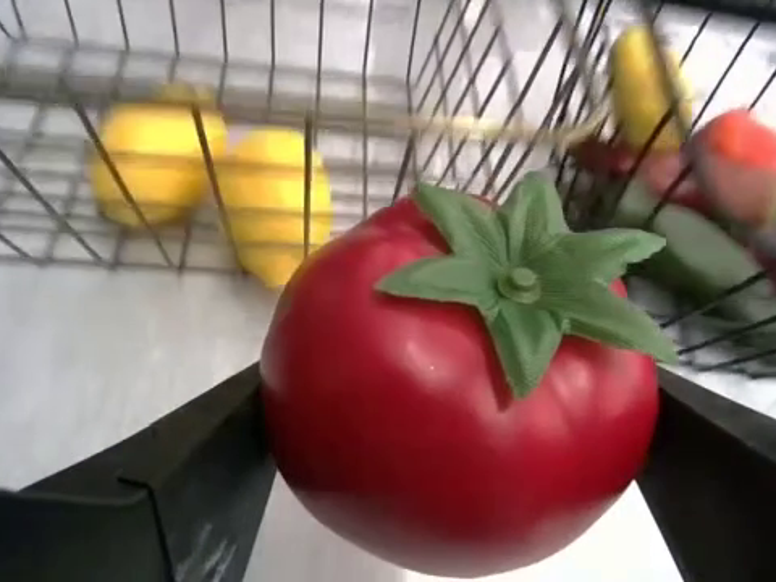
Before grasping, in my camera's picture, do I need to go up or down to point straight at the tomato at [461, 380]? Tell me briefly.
Up, in its own frame.
